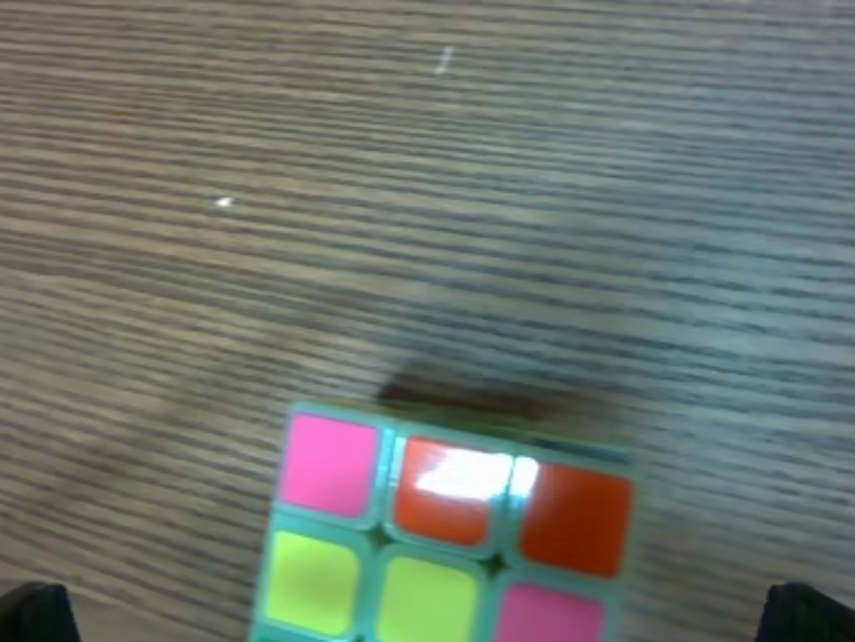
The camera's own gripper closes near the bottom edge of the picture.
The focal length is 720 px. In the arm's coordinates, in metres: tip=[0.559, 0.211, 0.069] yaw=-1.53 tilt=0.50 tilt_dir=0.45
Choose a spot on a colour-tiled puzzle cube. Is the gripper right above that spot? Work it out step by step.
Colour-tiled puzzle cube: pixel (447, 543)
Where the gripper would land: (425, 592)
Gap right in the picture ≈ 0.003 m
Gap up in the picture ≈ 0.008 m
Picture right, in the arm's axes = (cos(yaw), sin(yaw)) = (cos(-1.53), sin(-1.53)) = (0.041, -0.999)
Picture up, in the arm's axes = (-sin(yaw), cos(yaw)) = (0.999, 0.041)
Move = gap right × picture right + gap up × picture up = 0.003 × (0.041, -0.999) + 0.008 × (0.999, 0.041) = (0.008, -0.003) m
Target = tip + move = (0.559, 0.211) + (0.008, -0.003) = (0.567, 0.208) m
Length of the move = √(0.008² + (-0.003)²) = 0.009 m
Lined up (within 0.02 m)? 0.009 < 0.02, so yes
